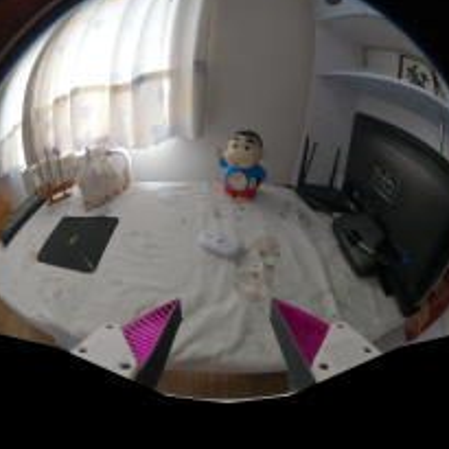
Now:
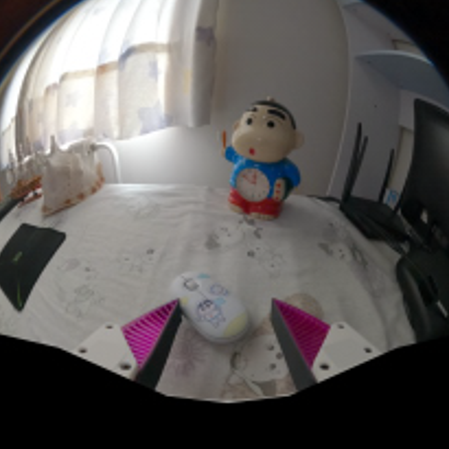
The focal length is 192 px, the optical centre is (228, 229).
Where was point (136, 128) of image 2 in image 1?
[151, 140]
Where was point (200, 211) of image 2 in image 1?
[206, 198]
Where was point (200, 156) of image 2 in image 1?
[196, 158]
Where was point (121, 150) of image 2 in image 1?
[134, 155]
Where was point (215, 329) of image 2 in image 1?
[228, 245]
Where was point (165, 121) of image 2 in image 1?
[169, 133]
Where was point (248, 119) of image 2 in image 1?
[234, 144]
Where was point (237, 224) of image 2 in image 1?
[229, 204]
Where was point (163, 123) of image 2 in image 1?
[168, 135]
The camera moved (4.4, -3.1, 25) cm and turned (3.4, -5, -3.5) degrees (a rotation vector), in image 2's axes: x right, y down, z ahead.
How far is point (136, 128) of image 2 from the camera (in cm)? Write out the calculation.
Same point in image 1: (151, 140)
Lens distortion: too large to triangulate
Estimated depth ~ 46.8 cm
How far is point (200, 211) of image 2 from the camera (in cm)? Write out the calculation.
Same point in image 1: (206, 198)
Lens distortion: small
Without the rotation = (206, 198) rotated by (-3.4, 5, 3.5) degrees = (225, 209)
Disparity in x = 225 - 200 = 25 px
Pixels from centre = 225 - 228 = -3 px
Depth = (focal length * move right - pixels from centre * move ahead) / disparity = (192 * 4.4 - (-3) * 25) / 25 = (844.8 - (-75)) / 25 = 919.8 / 25 = 36.8 cm
